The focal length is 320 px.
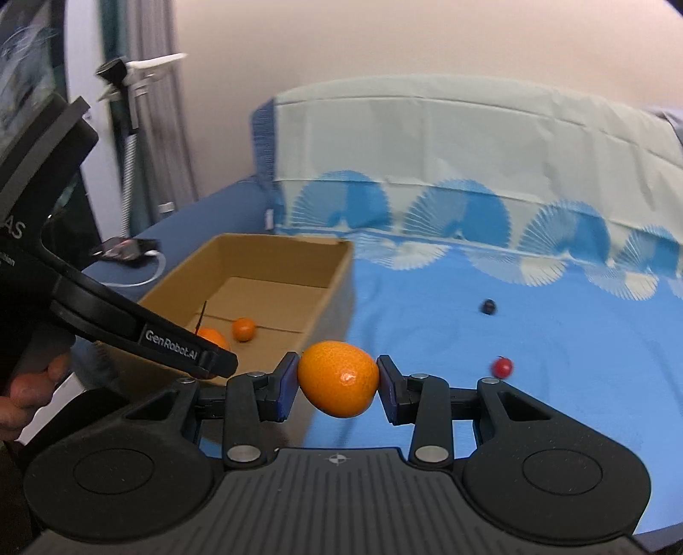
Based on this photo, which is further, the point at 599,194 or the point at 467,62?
the point at 467,62

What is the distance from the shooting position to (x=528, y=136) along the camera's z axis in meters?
0.586

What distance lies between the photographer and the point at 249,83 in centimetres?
88.3

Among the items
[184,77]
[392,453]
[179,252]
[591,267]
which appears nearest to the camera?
[392,453]

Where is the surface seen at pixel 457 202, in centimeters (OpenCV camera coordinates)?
(27.9, -19.8, 69.9)

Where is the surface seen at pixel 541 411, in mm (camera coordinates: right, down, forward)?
(54, 33, 67)

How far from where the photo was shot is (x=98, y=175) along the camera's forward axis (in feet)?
3.004

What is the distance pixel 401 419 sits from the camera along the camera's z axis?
0.311 ft

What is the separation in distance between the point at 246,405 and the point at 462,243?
0.737 metres

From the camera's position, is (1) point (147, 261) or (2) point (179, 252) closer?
(1) point (147, 261)

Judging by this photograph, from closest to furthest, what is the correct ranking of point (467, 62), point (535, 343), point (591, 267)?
point (535, 343), point (591, 267), point (467, 62)

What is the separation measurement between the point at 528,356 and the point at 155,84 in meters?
1.290

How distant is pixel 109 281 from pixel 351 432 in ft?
1.436

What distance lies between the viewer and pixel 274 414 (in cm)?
9.3

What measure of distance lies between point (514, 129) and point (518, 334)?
1.538ft

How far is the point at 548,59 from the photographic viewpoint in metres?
0.554

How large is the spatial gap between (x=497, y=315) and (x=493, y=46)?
0.711 metres

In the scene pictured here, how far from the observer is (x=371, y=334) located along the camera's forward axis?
0.516 meters

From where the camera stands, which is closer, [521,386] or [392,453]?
[392,453]

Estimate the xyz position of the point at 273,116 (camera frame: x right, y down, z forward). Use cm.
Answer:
(-17.6, -45.9, 76.9)

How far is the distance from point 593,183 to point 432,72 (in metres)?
0.514

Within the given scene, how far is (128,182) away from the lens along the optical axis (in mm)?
758

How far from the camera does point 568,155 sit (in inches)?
22.16
